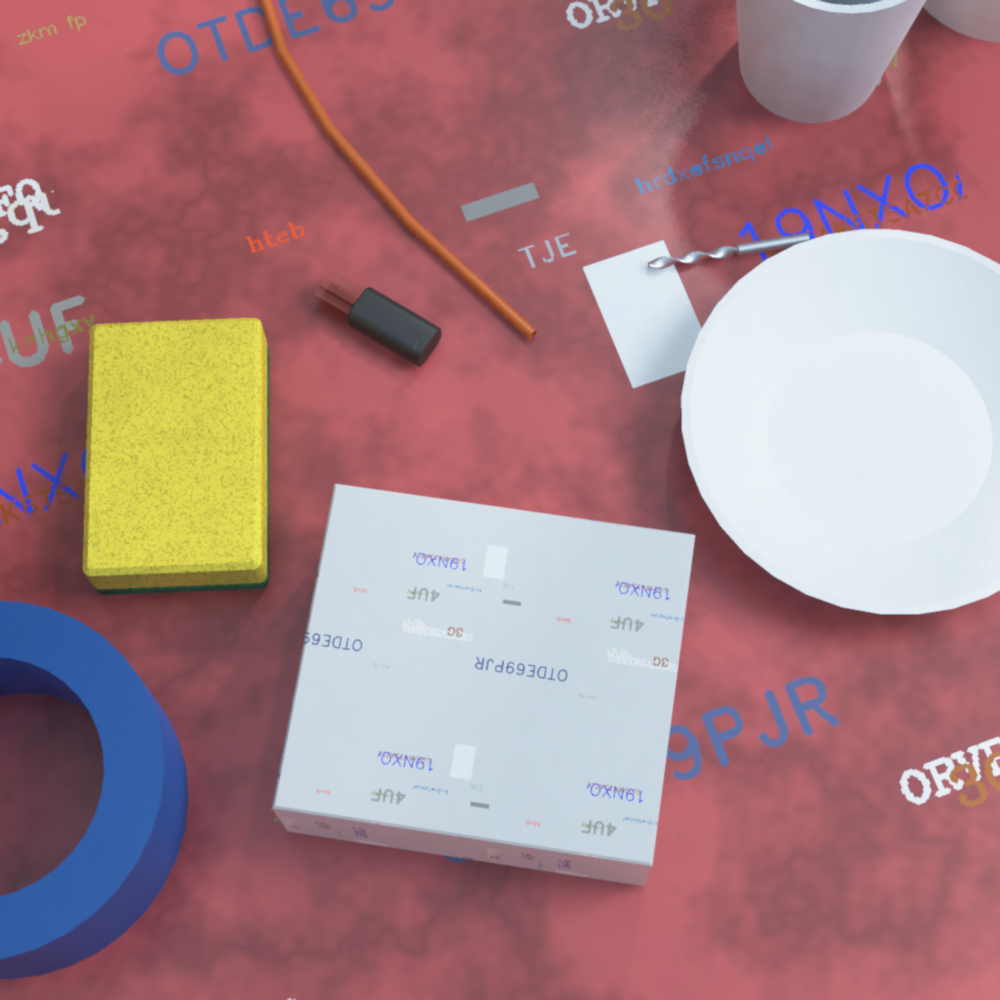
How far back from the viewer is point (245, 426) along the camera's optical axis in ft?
2.255

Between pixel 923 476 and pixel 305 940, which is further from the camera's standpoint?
pixel 923 476

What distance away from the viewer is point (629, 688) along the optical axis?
0.637 metres

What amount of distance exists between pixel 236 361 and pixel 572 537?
135 millimetres

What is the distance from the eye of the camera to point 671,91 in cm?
75.6

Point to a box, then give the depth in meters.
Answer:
(487, 684), 0.638 meters

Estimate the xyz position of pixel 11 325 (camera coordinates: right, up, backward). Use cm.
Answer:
(-17.6, 6.3, -72.9)

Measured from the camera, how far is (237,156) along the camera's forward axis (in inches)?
29.52

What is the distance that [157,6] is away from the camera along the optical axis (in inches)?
30.37

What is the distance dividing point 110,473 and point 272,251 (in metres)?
0.109

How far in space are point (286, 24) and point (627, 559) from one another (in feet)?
0.857

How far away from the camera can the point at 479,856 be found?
2.145 feet

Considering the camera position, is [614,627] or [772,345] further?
[772,345]

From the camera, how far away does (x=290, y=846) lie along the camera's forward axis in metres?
0.666

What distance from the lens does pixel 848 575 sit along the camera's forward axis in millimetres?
678

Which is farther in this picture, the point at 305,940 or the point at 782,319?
the point at 782,319

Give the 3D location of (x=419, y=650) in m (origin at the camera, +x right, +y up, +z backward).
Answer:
(-0.026, -0.048, -0.642)

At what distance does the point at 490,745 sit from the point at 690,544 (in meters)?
0.092
